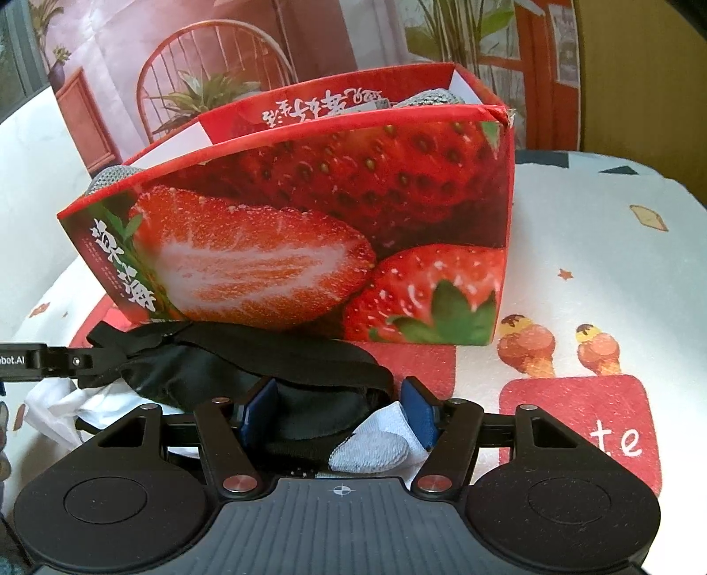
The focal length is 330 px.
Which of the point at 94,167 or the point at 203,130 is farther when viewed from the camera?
the point at 94,167

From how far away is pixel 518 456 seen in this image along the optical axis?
6.1cm

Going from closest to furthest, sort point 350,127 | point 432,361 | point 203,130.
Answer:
1. point 350,127
2. point 432,361
3. point 203,130

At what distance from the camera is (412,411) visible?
111 millimetres

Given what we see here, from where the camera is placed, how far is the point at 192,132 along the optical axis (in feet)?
1.066

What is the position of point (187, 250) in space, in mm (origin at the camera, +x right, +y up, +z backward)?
(-87, 34, -174)

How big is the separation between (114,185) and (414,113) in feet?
0.550

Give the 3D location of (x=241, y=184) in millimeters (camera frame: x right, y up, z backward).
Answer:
(-43, 55, -133)

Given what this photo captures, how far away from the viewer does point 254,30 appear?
0.420 meters

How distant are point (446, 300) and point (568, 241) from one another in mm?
158

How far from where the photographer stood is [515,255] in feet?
0.729

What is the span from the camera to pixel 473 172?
0.105 metres

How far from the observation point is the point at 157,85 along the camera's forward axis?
20.45 inches

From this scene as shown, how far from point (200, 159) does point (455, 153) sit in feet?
0.350

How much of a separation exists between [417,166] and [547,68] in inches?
20.33

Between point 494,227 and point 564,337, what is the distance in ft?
0.317

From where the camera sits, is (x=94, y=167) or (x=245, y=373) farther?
(x=94, y=167)

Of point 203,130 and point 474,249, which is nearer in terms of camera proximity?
point 474,249

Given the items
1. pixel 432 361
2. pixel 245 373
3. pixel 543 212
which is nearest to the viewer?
pixel 245 373

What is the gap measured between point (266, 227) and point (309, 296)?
0.151ft

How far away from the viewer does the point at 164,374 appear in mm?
154

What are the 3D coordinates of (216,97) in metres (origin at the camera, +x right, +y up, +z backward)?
(-0.248, 0.428, -0.535)

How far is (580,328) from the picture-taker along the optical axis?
16.3cm
